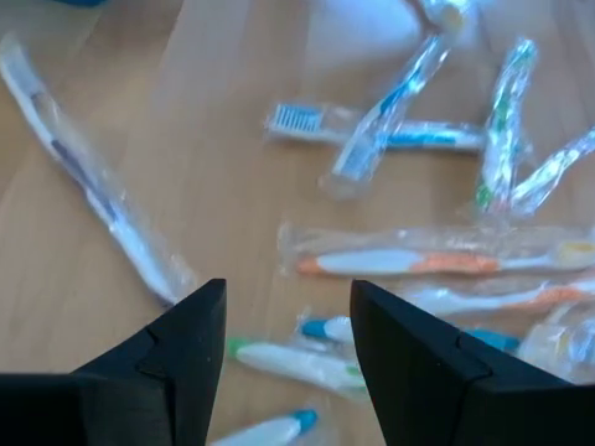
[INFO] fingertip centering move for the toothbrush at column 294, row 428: right 0.3 inches, down 3.3 inches
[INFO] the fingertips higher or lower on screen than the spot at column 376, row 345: higher
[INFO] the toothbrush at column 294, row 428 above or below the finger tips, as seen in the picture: below
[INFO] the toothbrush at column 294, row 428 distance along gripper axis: 1.4 inches
